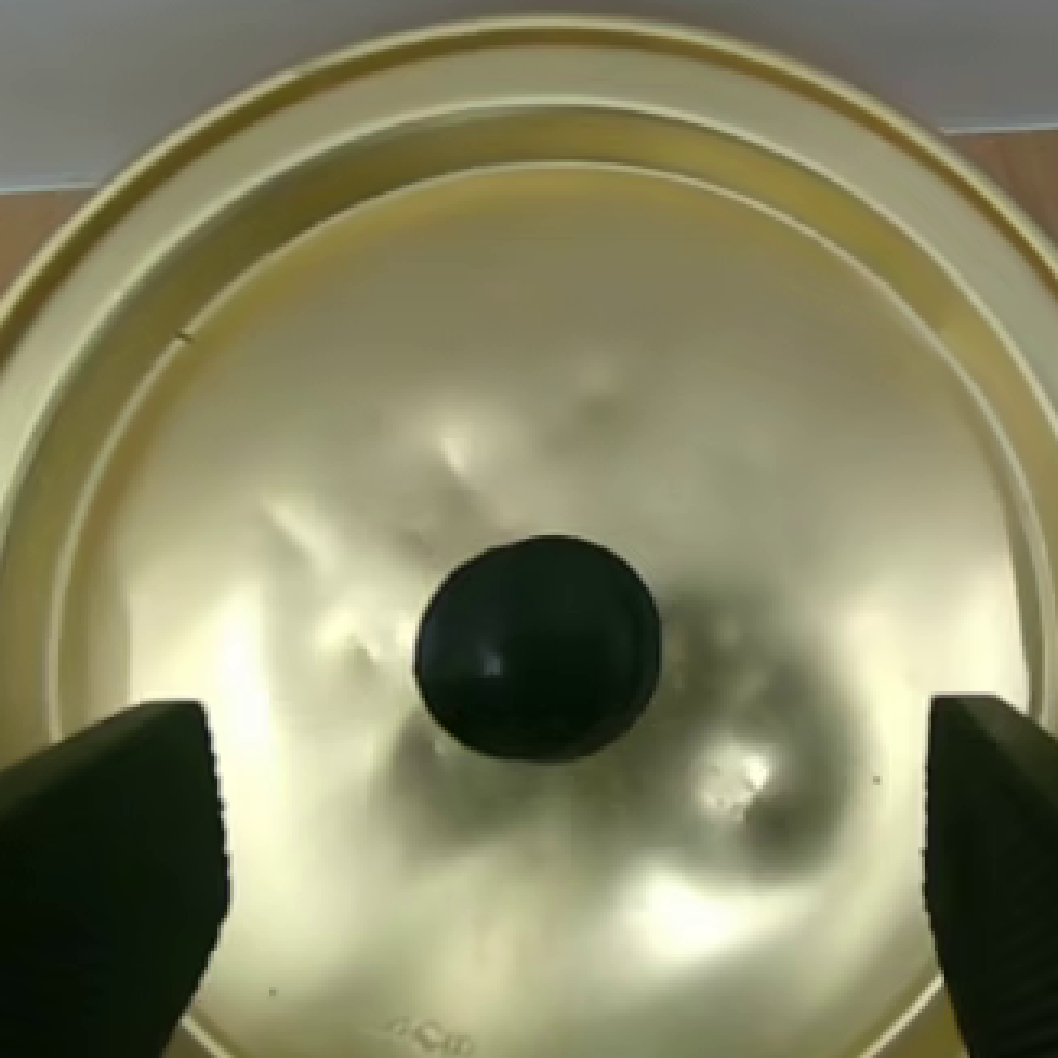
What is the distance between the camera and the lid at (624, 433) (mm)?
167mm
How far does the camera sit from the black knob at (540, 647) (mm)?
143mm
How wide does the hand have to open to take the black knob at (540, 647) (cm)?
3.0cm
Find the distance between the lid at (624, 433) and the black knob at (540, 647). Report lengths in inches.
1.4in
